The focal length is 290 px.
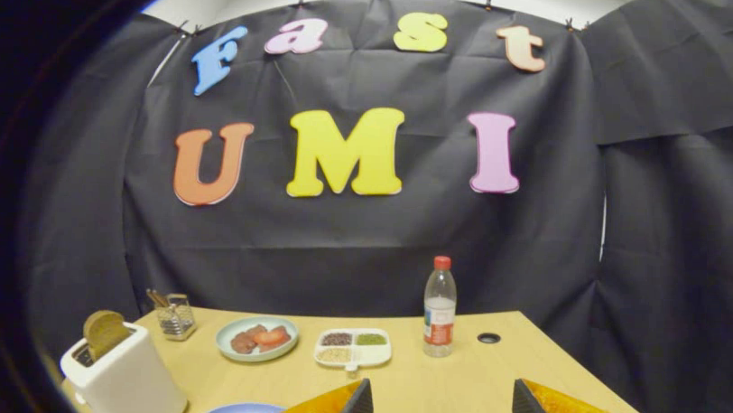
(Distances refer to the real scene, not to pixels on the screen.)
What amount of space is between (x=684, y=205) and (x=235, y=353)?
114.3 centimetres

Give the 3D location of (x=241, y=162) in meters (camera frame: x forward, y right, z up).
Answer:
(0.906, -0.432, 0.183)

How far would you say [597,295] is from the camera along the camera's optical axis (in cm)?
70.2

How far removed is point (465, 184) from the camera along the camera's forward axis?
859 mm

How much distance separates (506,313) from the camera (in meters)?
0.683

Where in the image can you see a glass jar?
(176, 316)

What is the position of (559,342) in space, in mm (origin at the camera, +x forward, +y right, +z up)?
(765, 673, -554)

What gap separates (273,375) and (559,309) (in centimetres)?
93.3

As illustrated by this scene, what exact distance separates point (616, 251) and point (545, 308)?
13.54 inches

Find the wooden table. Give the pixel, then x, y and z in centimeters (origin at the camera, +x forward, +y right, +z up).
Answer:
(447, 384), at (39.6, 11.9, -34.8)

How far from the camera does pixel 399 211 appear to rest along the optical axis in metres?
0.875

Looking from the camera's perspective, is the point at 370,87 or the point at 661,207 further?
the point at 370,87

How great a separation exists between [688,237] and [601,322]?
47.2cm

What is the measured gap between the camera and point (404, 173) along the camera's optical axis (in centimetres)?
88.3

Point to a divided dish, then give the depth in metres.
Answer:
(353, 348), 0.534 metres

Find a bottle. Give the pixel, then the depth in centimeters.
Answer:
(438,306), 49.5 centimeters

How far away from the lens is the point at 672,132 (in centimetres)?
43.2

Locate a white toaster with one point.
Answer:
(127, 389)

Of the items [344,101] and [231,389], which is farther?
[344,101]

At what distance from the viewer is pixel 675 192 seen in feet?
1.421

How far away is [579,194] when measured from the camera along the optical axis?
30.12 inches
